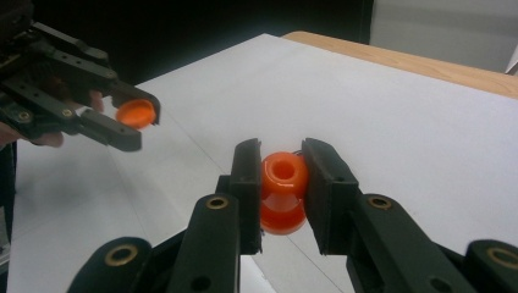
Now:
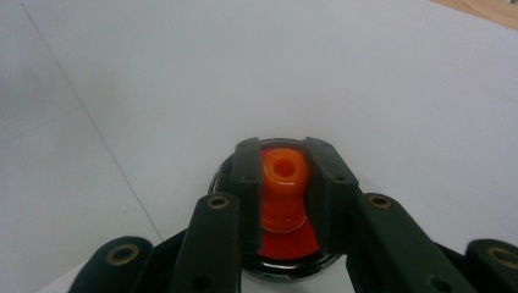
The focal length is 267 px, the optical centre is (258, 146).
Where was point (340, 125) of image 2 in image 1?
[344, 144]
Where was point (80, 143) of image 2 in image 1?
[199, 161]
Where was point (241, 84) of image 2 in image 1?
[285, 127]
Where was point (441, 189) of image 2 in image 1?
[401, 171]
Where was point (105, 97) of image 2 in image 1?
[208, 139]
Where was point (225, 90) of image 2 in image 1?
[276, 131]
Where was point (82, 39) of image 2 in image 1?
[188, 110]
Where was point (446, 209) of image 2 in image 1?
[403, 180]
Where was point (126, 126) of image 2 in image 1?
[223, 152]
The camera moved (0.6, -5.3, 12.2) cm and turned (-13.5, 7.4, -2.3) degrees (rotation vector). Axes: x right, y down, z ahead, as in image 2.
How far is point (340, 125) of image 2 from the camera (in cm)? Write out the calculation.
Match in image 1: (344, 144)
Lens distortion: small
With the camera's turn undone = (344, 144) rotated by (13.5, -7.4, 2.3) degrees = (310, 84)
Parallax in y = 84 − 125 = -41 px
Pixels from centre = 84 − 146 = -62 px
Depth = (focal length × move down − pixels from centre × move ahead) ÷ parallax = (267 × (-5.3) − (-62) × 12.2) ÷ (-41) = (-1415.1 − (-756.4)) ÷ (-41) = -658.7 ÷ (-41) = 16.1 cm
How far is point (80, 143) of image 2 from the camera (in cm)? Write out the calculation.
Match in image 1: (199, 161)
Lens distortion: small
With the camera's turn undone = (199, 161) rotated by (13.5, -7.4, 2.3) degrees = (161, 94)
Parallax in x = 161 − 80 = 81 px
Pixels from centre = 161 − 258 = -97 px
Depth = (focal length × move right − pixels from centre × move ahead) ÷ parallax = (267 × 0.6 − (-97) × 12.2) ÷ 81 = (160.2 − (-1183.4)) ÷ 81 = 1343.6 ÷ 81 = 16.6 cm
